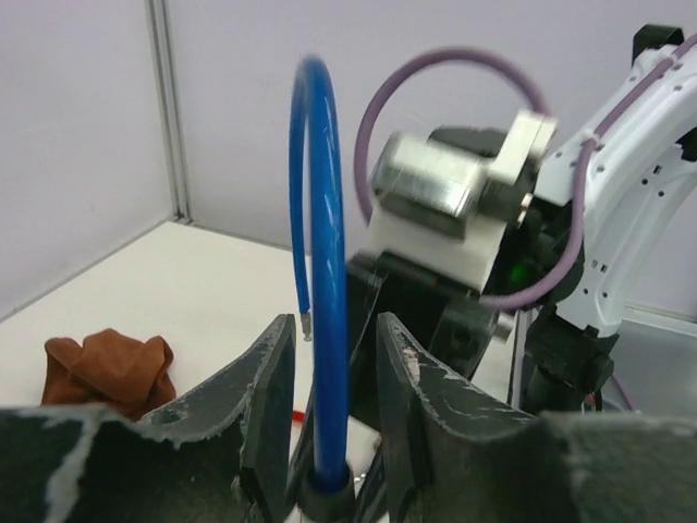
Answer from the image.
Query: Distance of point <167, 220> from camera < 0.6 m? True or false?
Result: False
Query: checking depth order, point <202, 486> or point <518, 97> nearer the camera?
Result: Point <202, 486>
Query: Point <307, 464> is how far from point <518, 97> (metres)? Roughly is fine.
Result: Approx. 0.67 m
